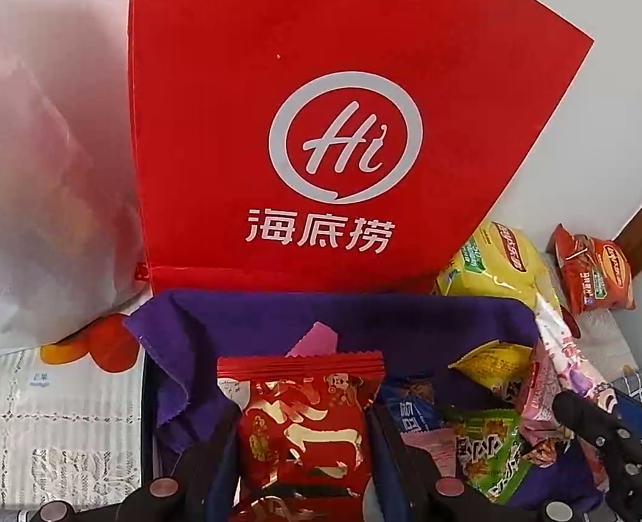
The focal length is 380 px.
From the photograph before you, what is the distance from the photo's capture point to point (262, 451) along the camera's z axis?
91mm

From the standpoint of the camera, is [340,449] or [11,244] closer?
[340,449]

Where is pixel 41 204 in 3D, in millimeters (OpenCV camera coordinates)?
(-152, -38, 165)

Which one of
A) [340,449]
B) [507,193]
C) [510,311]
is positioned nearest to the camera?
[340,449]

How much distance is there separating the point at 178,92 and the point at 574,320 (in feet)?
1.60

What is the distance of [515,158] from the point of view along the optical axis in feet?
0.70

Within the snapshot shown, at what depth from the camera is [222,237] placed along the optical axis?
232mm

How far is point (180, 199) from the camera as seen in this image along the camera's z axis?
0.20m

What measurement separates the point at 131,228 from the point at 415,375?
9.65 inches

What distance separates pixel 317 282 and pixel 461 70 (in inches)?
6.81

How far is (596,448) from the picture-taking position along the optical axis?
13.5 centimetres

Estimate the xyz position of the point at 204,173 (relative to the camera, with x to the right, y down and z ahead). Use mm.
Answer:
(-62, -49, 195)

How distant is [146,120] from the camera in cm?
16.3

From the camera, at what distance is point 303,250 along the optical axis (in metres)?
0.25

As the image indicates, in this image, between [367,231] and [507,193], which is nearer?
[367,231]

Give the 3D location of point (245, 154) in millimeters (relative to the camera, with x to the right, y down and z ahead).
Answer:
(-39, -57, 192)

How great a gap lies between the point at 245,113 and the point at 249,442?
14.8cm

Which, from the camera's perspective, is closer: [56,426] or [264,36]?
[264,36]

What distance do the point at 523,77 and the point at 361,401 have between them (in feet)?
0.61

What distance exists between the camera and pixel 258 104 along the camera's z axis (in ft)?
0.56

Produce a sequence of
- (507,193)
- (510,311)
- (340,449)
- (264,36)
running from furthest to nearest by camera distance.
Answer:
1. (507,193)
2. (510,311)
3. (264,36)
4. (340,449)

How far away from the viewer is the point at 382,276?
0.28 m
